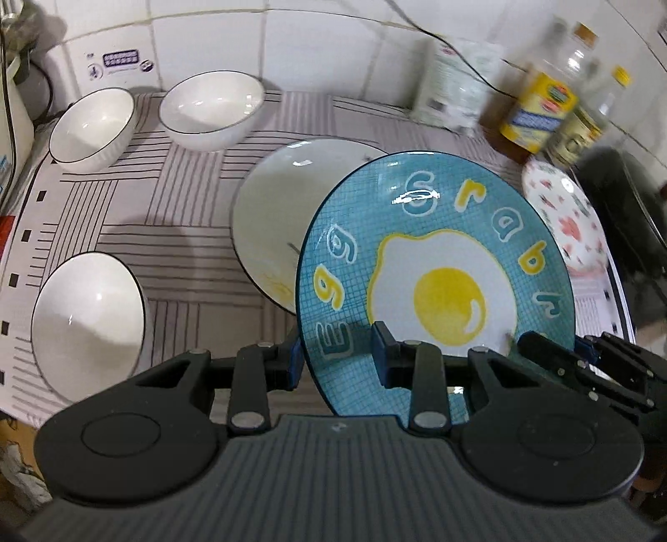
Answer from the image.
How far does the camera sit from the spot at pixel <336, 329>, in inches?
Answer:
around 5.7 inches
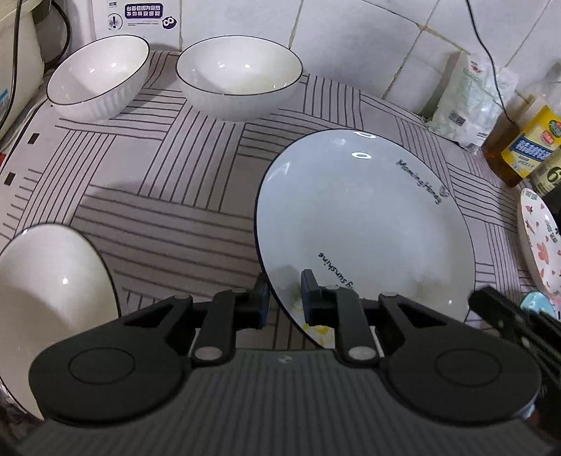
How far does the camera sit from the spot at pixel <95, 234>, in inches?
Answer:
around 6.4 inches
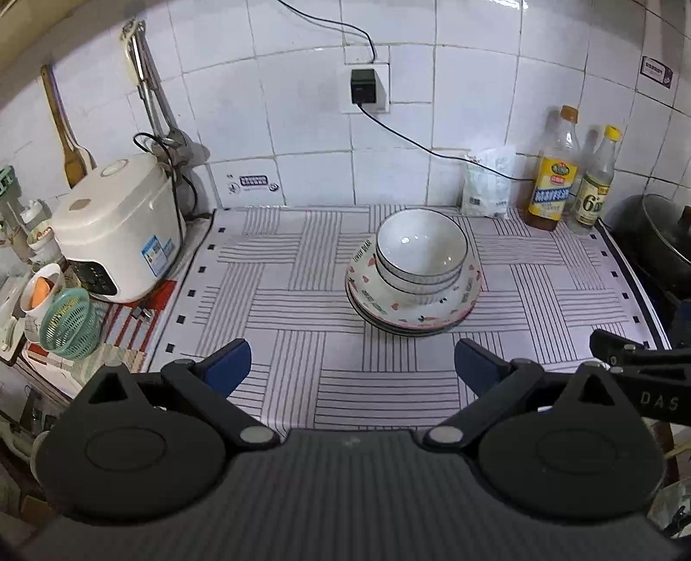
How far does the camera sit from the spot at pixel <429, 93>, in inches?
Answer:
around 18.8 inches
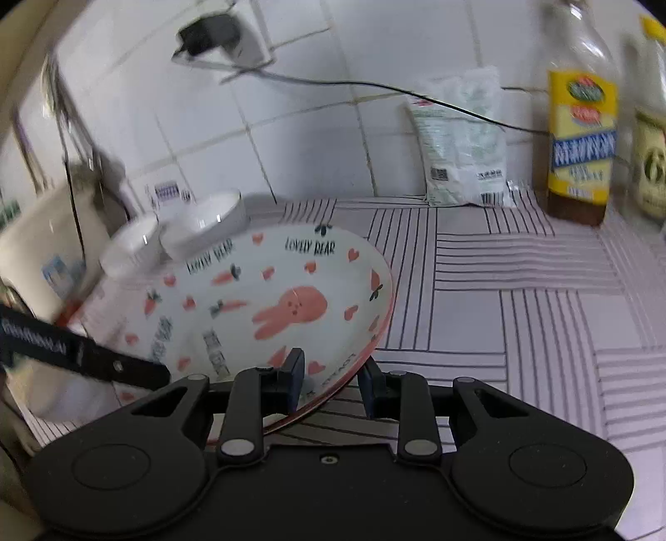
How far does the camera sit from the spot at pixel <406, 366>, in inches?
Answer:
around 7.8 inches
